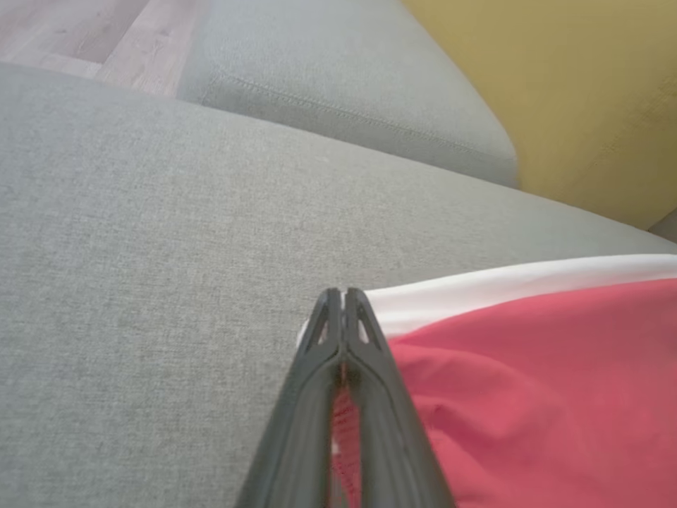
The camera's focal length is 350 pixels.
> Which sits further from the lens, the spot at pixel <359, 29> or the yellow cushion seen at <610, 99>?
the spot at pixel <359, 29>
> Which sits in front relative to the camera, the spot at pixel <305, 32> or the spot at pixel <156, 321>?
the spot at pixel <156, 321>
> Would you say the spot at pixel <517, 252> is behind the spot at pixel <119, 471>, depth-wise, from the camera's view?
yes
> Which is farther away in this picture, the spot at pixel <410, 99> or the spot at pixel <36, 372>?
the spot at pixel <410, 99>
> How far does the yellow cushion seen at <610, 99> sit from the spot at pixel <119, 471> in mm? A rough figure will do. Write numbers in words.
seven hundred twenty-four millimetres
> Can you estimate how far the spot at pixel <410, 99> is from the spot at pixel <36, 372> in mm? A rough figure will do. Write numbers in words.
five hundred forty-one millimetres
